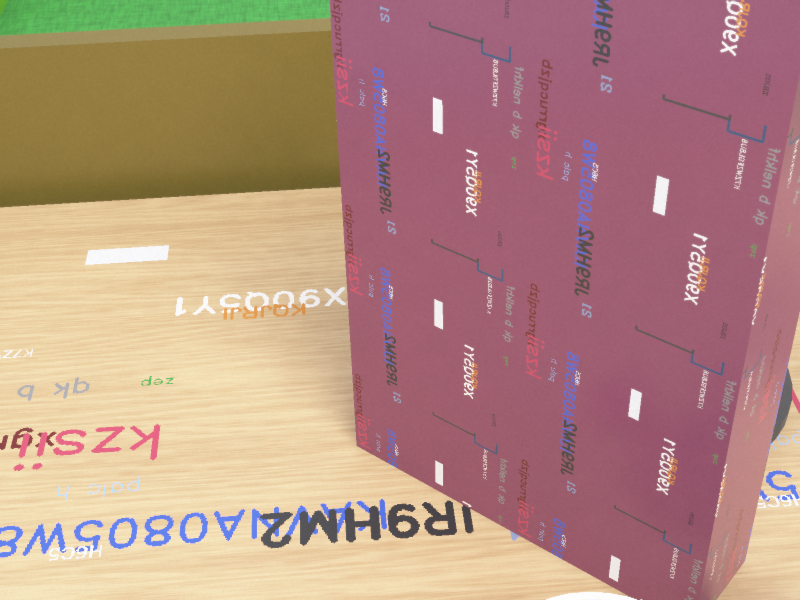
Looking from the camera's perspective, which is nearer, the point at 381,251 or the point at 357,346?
the point at 381,251

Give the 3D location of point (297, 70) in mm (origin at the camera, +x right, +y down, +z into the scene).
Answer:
(-69, -155, 829)

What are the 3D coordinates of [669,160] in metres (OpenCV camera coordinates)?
(0.096, -0.049, 0.435)

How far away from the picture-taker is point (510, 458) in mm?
576

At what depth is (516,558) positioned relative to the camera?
59.2cm

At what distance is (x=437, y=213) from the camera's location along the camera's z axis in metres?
0.53

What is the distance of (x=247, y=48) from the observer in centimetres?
81.6

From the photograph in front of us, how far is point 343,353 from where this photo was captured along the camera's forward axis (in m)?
0.72

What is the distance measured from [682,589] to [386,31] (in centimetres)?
27.5

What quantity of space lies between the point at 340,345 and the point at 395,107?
24.2cm

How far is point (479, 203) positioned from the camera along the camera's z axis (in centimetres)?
50.6

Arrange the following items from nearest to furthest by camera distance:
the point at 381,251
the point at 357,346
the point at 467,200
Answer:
the point at 467,200, the point at 381,251, the point at 357,346

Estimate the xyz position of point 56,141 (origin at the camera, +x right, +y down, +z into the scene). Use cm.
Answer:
(-23.7, -10.9, 84.7)

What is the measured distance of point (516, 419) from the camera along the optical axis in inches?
22.03

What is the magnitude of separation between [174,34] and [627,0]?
466 mm

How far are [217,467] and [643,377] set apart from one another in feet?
0.83

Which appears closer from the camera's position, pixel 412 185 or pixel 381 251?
pixel 412 185

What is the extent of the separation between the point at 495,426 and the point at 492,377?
2.9 cm

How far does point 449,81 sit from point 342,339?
0.900 feet

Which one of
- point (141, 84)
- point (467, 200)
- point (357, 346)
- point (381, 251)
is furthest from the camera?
point (141, 84)

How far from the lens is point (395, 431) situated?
0.62 meters

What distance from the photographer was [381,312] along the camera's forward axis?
0.58m
